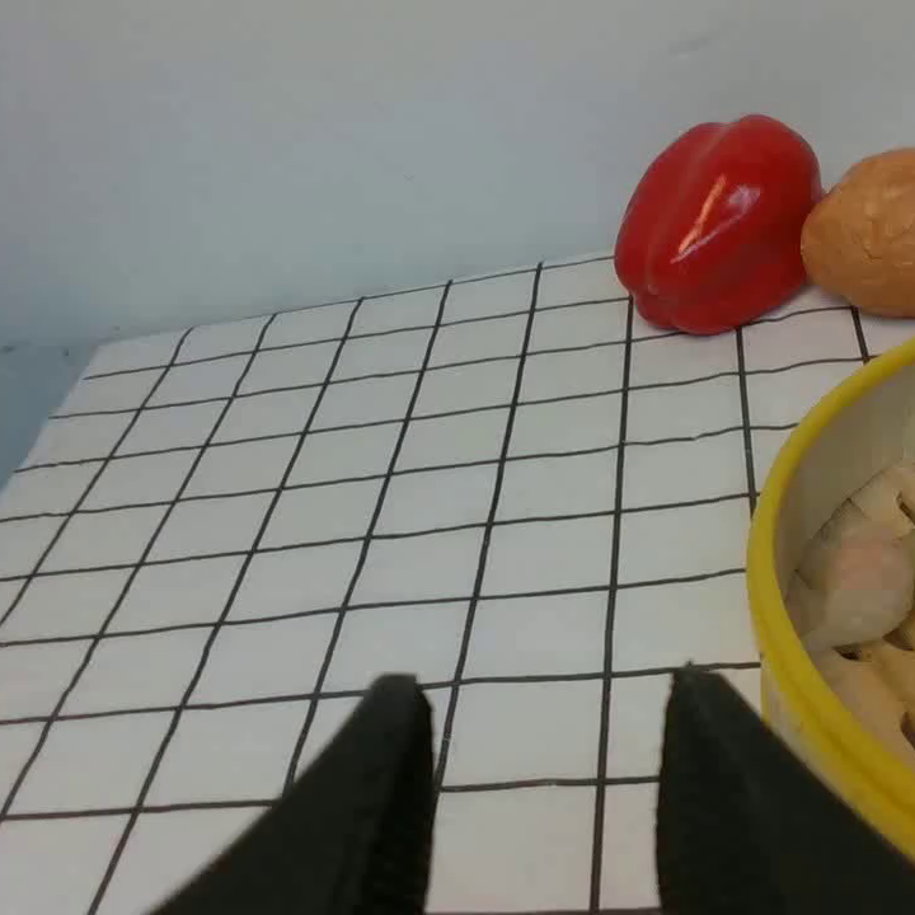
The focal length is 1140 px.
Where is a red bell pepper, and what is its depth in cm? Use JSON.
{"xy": [727, 192], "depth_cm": 45.5}
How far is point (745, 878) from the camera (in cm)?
8.3
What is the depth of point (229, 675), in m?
0.382
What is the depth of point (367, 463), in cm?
46.3
